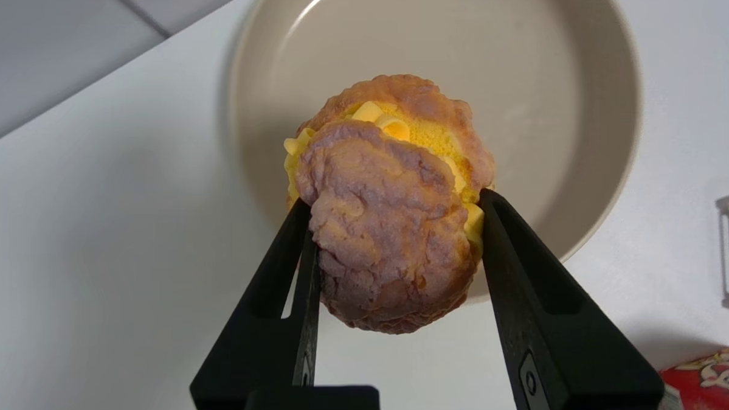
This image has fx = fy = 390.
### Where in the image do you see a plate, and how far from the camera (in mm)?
(x=525, y=81), 232 millimeters

